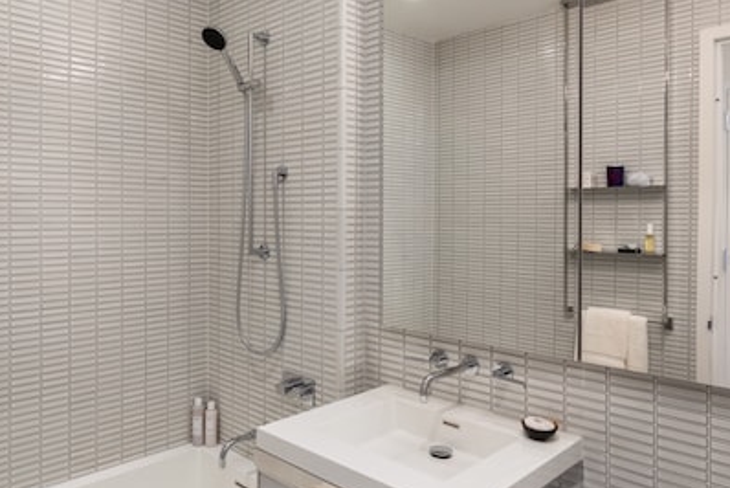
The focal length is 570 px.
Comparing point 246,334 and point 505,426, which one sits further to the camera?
point 246,334

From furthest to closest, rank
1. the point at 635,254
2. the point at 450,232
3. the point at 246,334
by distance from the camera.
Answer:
the point at 246,334, the point at 450,232, the point at 635,254

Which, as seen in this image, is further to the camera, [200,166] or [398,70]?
[200,166]

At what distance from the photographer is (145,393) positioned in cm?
217

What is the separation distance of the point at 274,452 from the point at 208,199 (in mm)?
1203

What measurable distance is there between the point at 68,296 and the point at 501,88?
1.60 m

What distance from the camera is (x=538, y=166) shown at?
1660 millimetres

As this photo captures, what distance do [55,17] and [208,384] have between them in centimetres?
157

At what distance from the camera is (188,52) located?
2.25m

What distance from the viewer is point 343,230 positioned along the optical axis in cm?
188

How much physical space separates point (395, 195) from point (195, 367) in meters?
1.15

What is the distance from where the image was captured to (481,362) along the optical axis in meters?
1.78

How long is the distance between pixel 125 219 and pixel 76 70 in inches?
22.6

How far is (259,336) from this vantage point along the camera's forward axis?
2153 millimetres

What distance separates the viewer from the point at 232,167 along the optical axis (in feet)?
7.33

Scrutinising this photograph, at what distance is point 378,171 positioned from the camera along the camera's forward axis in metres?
1.93

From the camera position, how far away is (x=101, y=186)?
1.98 metres

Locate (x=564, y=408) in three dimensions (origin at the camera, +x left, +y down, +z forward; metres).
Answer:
(-0.52, 0.43, 1.63)

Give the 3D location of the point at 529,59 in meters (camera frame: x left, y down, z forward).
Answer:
(-0.45, -0.52, 1.66)

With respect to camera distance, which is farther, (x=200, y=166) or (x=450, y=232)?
(x=200, y=166)

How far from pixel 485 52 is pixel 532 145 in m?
0.33

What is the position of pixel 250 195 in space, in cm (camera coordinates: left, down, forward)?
(44, -19, 213)

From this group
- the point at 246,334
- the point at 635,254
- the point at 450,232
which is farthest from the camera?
the point at 246,334
